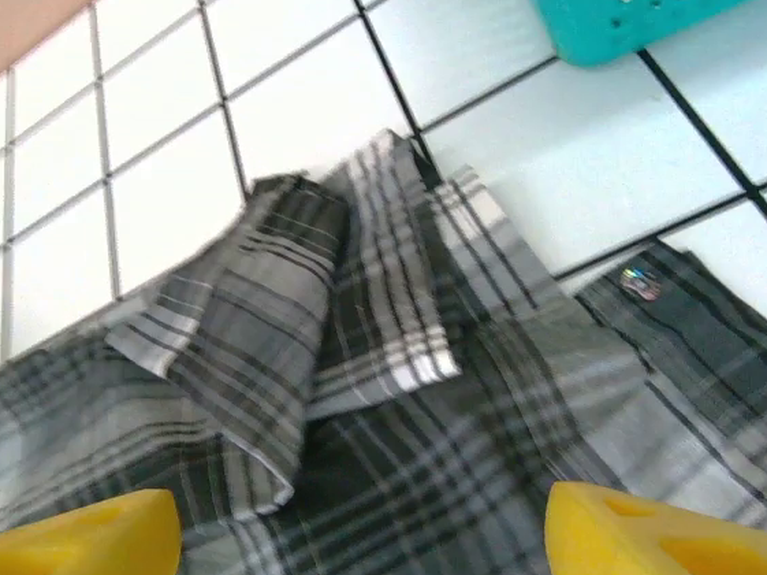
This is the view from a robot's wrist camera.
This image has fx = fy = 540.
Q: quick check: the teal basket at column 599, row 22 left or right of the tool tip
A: Pretty sure it's right.
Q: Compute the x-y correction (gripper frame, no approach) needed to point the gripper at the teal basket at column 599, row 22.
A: Move 3.6 inches right and 3.2 inches up.
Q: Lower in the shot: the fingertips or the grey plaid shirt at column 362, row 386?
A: The fingertips are lower in the shot.
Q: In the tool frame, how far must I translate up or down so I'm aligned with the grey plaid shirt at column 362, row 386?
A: You'd move 1.7 inches down.
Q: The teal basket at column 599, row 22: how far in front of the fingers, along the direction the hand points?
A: About 6.4 inches, forward only.
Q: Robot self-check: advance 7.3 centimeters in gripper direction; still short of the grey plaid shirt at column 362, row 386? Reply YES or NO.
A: YES
